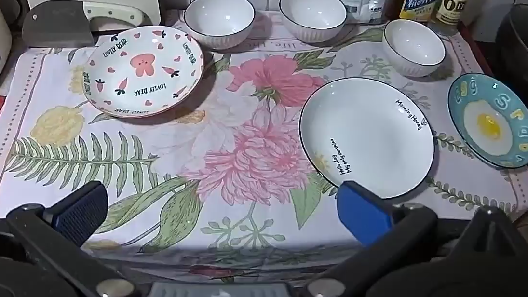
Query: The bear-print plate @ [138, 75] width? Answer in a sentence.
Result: The real-world width of the bear-print plate @ [138, 75] is close to 19.4 centimetres.
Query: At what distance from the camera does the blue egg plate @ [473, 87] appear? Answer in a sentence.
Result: The camera is separated from the blue egg plate @ [473, 87] by 52.3 centimetres.
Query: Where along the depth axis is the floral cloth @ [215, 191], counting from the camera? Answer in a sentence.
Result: In this image, the depth of the floral cloth @ [215, 191] is roughly 45.4 centimetres.
